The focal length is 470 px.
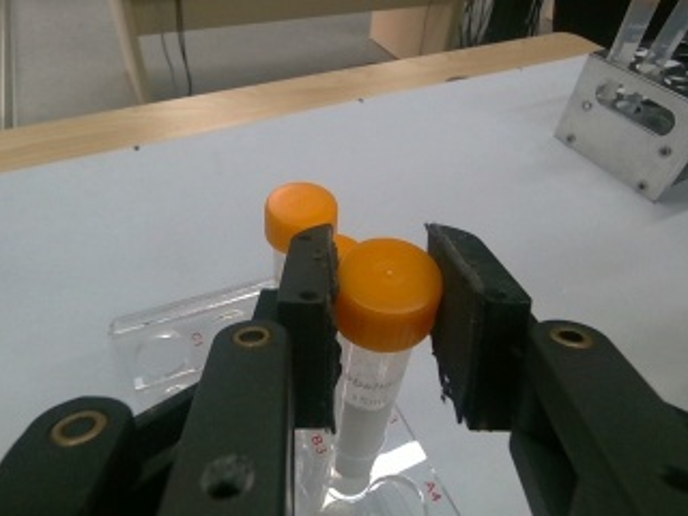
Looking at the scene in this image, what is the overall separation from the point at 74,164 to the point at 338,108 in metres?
0.22

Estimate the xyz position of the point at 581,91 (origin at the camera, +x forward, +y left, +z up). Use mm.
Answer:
(372, -188, 132)

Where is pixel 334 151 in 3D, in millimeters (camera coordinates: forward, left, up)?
(369, 8, 84)

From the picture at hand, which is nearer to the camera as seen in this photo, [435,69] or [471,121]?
[471,121]

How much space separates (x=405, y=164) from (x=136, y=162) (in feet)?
0.66

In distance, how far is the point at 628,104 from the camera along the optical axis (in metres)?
0.35

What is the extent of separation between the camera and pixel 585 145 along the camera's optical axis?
38.4cm

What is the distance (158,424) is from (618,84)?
39.4cm

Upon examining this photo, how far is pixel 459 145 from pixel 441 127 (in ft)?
0.09

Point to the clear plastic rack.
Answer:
(173, 345)

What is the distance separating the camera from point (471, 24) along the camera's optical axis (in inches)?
68.38

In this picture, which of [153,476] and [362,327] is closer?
[153,476]

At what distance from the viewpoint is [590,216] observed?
1.097 ft

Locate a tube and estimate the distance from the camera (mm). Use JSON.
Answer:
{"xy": [373, 355], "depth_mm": 96}

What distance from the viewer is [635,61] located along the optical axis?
35.1cm

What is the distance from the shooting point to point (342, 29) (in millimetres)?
2385

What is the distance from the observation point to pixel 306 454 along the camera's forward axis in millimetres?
121

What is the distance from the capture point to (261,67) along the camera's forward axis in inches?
78.72
